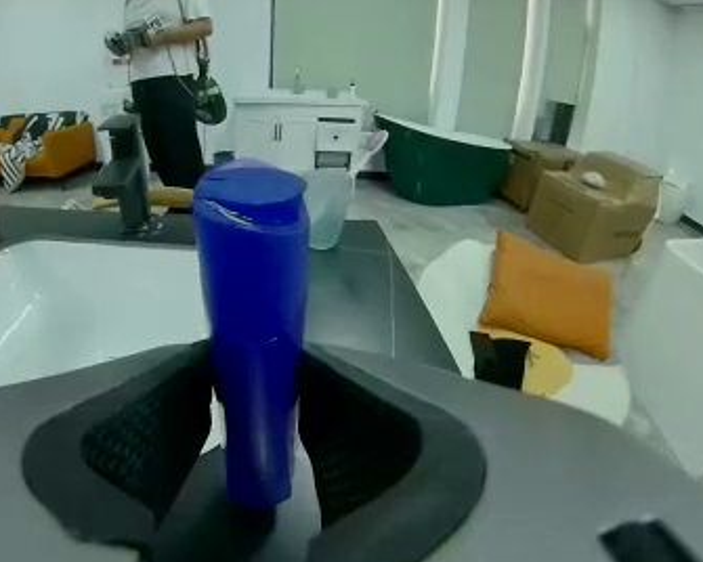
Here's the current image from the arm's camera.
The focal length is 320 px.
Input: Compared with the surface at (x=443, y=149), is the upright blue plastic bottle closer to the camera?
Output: yes
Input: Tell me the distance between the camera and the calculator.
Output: calculator not found
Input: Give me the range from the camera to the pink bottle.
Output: no pink bottle visible
